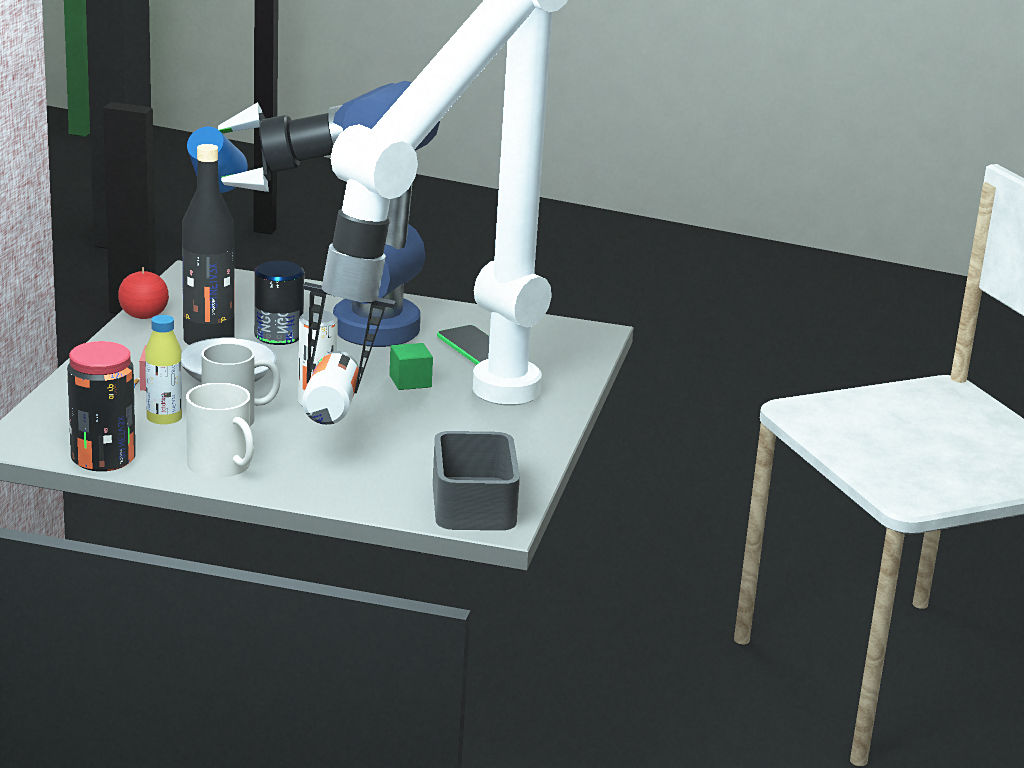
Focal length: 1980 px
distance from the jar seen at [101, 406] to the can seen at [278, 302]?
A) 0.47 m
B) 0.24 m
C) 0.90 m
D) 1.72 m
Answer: A) 0.47 m
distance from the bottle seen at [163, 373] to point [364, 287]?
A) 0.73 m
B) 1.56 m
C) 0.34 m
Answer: C) 0.34 m
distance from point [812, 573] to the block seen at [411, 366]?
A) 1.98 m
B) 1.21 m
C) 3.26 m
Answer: B) 1.21 m
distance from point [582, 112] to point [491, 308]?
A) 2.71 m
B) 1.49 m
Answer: A) 2.71 m
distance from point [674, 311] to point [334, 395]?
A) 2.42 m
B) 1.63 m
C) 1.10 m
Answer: A) 2.42 m
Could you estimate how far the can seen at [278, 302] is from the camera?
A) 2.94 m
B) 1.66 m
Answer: A) 2.94 m
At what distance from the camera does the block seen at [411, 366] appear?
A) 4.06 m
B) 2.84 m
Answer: B) 2.84 m
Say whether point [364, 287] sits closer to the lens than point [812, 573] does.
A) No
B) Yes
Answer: B) Yes
